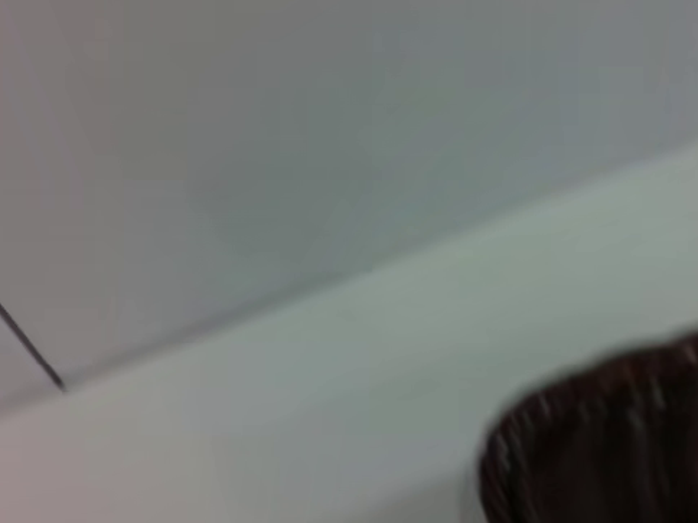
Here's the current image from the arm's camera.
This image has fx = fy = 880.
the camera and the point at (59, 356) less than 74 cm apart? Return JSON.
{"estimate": true}
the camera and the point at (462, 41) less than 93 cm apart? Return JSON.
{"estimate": true}
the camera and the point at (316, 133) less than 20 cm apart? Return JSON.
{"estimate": false}
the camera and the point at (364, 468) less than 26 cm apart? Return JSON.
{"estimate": false}
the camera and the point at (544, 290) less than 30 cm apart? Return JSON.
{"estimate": false}
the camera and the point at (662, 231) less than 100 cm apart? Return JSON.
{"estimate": true}
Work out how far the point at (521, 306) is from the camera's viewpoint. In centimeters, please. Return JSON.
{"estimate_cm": 54}
